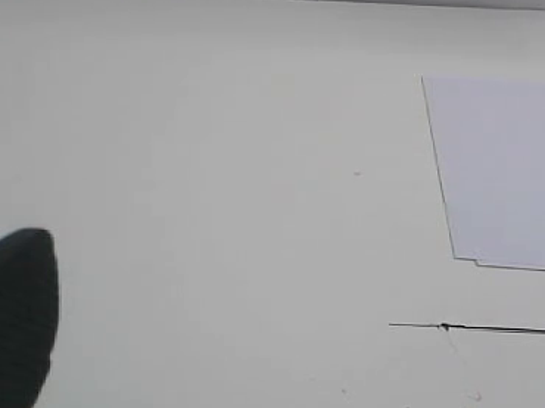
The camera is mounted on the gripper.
Give the depth of point x=513, y=370 relative to the camera. [cm] Number only.

35.0

Give the depth of point x=402, y=286 relative to the camera. [cm] Number only.

38.8

Give the depth of point x=220, y=402 relative to the camera. [cm] Number only.

33.3

Give the depth of point x=410, y=176 relative to the camera. [cm] Number only.

46.3

Give the depth of point x=178, y=55 relative to the camera. [cm] Number only.

57.6

Give the depth of point x=531, y=52 relative to the camera. [cm] Number only.

60.8

i need the depth for point x=78, y=399
[cm] Number only.

33.3

Distance, point x=531, y=52 to point x=513, y=370? [cm] Number only.

34.9

